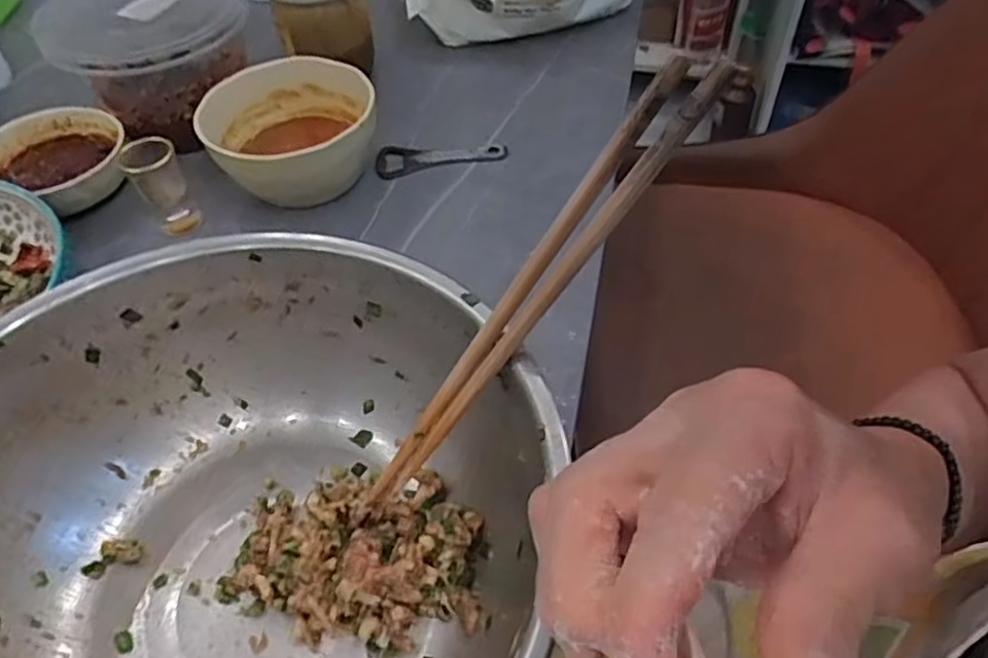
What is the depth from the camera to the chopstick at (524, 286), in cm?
28.1
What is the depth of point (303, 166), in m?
0.466
